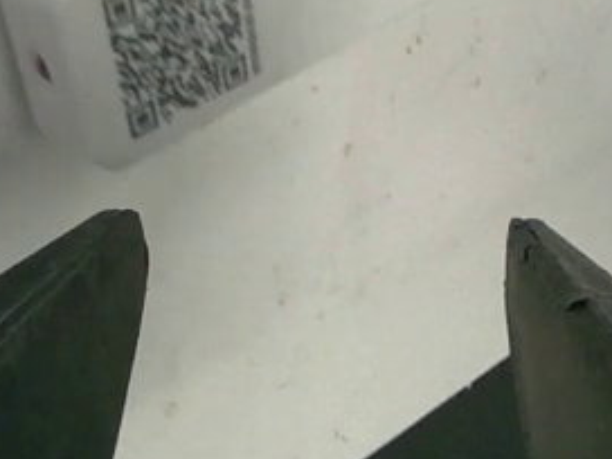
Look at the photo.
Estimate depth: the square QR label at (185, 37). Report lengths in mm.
I'd say 158 millimetres.

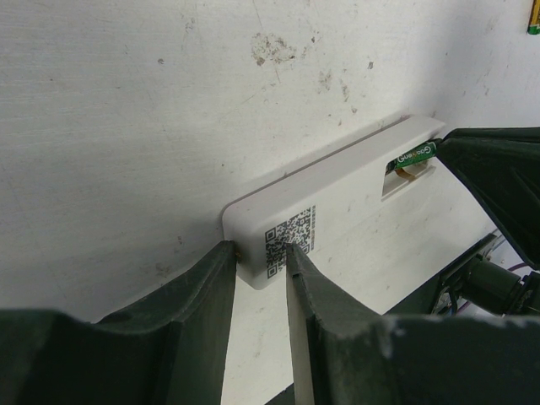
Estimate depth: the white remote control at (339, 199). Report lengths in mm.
I'd say 167 millimetres.

